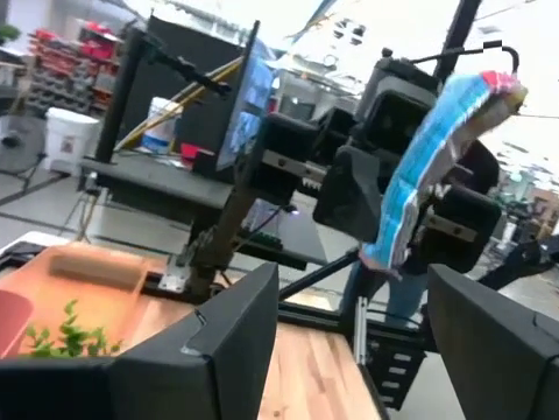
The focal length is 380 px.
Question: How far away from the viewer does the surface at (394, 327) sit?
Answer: 0.899 meters

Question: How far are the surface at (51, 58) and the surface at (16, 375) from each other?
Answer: 4.267 meters

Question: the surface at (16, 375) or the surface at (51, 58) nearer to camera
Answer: the surface at (16, 375)

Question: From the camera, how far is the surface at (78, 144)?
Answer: 3.168 meters

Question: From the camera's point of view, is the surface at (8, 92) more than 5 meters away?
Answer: no

